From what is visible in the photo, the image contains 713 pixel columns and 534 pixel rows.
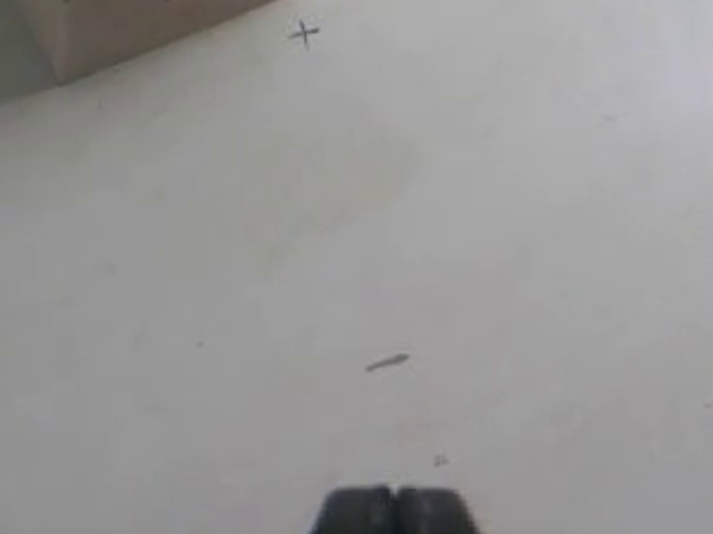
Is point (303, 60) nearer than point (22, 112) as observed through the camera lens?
No

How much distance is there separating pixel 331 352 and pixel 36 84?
0.114 meters

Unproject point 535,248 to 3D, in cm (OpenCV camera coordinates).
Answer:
(5.7, -0.6, 36.6)

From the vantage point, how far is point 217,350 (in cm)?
33.1

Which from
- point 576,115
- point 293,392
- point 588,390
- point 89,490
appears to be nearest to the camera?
point 89,490

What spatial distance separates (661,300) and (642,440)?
4.6cm

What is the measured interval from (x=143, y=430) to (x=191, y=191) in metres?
0.071

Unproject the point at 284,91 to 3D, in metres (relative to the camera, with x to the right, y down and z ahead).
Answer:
(-0.022, -0.054, 0.358)

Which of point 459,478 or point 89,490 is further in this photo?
point 459,478

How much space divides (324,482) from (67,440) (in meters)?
0.071

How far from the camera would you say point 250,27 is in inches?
14.21

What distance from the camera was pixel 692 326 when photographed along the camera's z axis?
37.3 centimetres

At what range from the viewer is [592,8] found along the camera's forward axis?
397 mm

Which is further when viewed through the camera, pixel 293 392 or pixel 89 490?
pixel 293 392

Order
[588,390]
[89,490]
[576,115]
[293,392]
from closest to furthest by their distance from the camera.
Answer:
[89,490], [293,392], [588,390], [576,115]

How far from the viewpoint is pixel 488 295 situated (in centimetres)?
35.7

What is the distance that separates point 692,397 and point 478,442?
74 millimetres

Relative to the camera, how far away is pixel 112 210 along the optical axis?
0.334m

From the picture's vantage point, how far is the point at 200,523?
317mm

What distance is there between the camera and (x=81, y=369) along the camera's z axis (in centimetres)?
32.0

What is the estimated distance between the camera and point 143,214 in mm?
336

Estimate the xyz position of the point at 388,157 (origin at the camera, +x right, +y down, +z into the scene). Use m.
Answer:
(0.010, -0.034, 0.361)

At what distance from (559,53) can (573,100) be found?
0.017m
